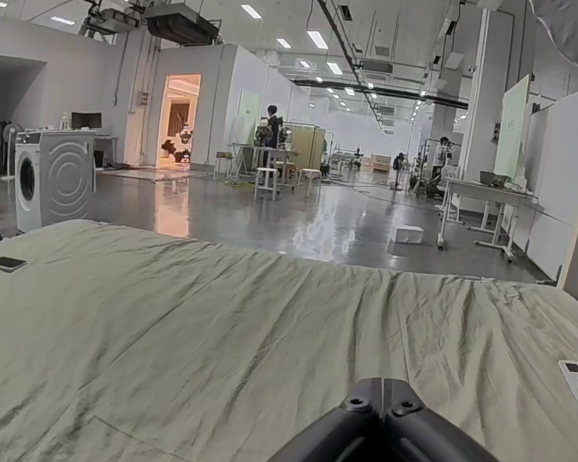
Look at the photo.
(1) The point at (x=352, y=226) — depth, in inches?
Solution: 149.3 in
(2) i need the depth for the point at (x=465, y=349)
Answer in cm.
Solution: 54.0 cm
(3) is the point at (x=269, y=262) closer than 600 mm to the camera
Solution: no
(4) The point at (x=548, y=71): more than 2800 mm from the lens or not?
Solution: yes
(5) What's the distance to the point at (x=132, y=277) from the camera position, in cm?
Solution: 79.4 cm
